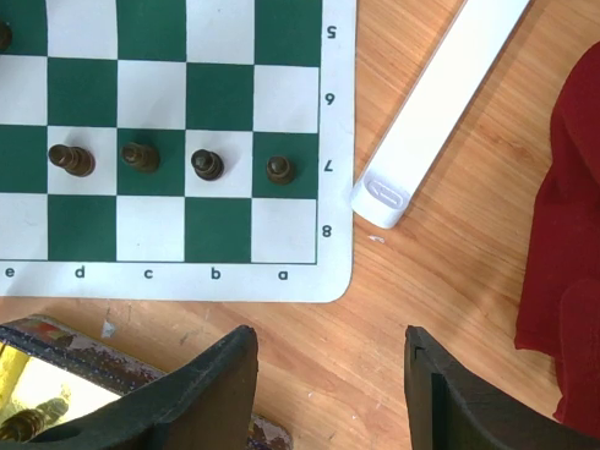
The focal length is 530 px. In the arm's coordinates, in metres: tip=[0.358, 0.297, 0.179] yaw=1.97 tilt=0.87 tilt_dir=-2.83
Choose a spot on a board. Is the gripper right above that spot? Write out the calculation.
Board: at (184, 66)
Spot straight below the gripper: (315, 305)
Offset right in the picture ≈ -0.072 m
Offset up in the picture ≈ 0.132 m
Picture right, in the arm's axes = (cos(yaw), sin(yaw)) = (cos(1.97), sin(1.97)) = (-0.389, 0.921)
Picture up, in the arm's axes = (-sin(yaw), cos(yaw)) = (-0.921, -0.389)
Move = offset right * picture right + offset up * picture up = -0.072 * (-0.389, 0.921) + 0.132 * (-0.921, -0.389) = (-0.094, -0.118) m
Target = tip + move = (0.358, 0.297) + (-0.094, -0.118) = (0.264, 0.179) m
Distance to move = sqrt((-0.094)^2 + (-0.118)^2) = 0.151 m
Lined up (within 0.02 m)? 0.151 >= 0.02, so no
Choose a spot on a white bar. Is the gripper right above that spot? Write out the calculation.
White bar: at (479, 32)
Spot straight below the gripper: (315, 305)
Offset right in the picture ≈ 0.088 m
Offset up in the picture ≈ 0.149 m
Picture right, in the arm's axes = (cos(yaw), sin(yaw)) = (cos(1.97), sin(1.97)) = (-0.389, 0.921)
Picture up, in the arm's axes = (-sin(yaw), cos(yaw)) = (-0.921, -0.389)
Move = offset right * picture right + offset up * picture up = 0.088 * (-0.389, 0.921) + 0.149 * (-0.921, -0.389) = (-0.171, 0.023) m
Target = tip + move = (0.358, 0.297) + (-0.171, 0.023) = (0.187, 0.320) m
Distance to move = sqrt((-0.171)^2 + 0.023^2) = 0.173 m
Lined up (within 0.02 m)? 0.173 >= 0.02, so no
